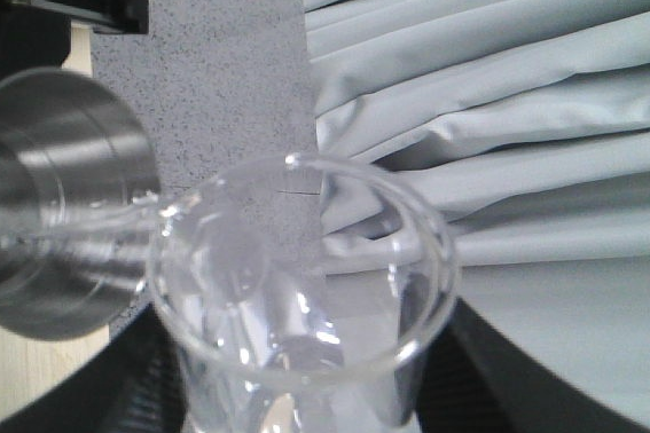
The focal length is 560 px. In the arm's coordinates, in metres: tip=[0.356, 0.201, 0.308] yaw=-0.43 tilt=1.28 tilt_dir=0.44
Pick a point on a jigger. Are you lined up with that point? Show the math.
Jigger: pixel (44, 202)
Spot straight below the gripper: (235, 328)
Gap right in the picture ~ -0.033 m
Gap up in the picture ~ 0.023 m
Picture right, in the arm's axes = (cos(yaw), sin(yaw)) = (cos(-0.43), sin(-0.43)) = (0.909, -0.417)
Picture up, in the arm's axes = (-sin(yaw), cos(yaw)) = (0.417, 0.909)
Move = gap right * picture right + gap up * picture up = -0.033 * (0.909, -0.417) + 0.023 * (0.417, 0.909) = (-0.020, 0.035) m
New position = tip + move = (0.356, 0.201) + (-0.020, 0.035) = (0.336, 0.236) m
Distance to move = sqrt((-0.020)**2 + 0.035**2) = 0.040 m
Lined up (within 0.02 m)? 0.040 >= 0.02, so no
